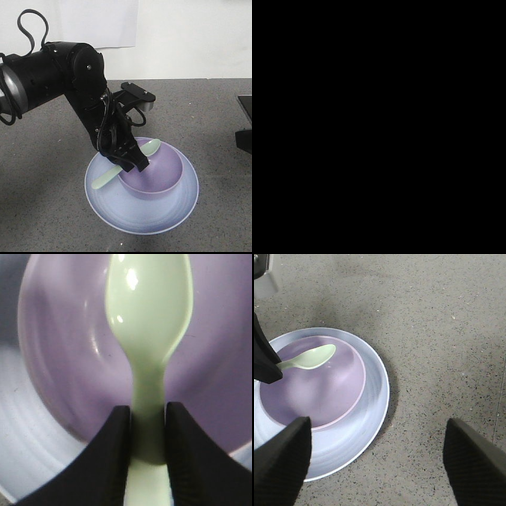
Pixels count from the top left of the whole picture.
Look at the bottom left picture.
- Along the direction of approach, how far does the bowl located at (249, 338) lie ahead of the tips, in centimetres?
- 6.0 cm
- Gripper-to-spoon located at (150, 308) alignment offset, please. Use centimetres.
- Right: 0.2 cm, then up: 4.4 cm
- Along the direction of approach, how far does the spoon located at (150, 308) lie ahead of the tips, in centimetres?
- 1.8 cm
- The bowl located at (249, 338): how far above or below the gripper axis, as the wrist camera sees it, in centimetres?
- Up: 1.5 cm
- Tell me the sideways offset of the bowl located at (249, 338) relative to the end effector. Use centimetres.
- Right: 6.1 cm
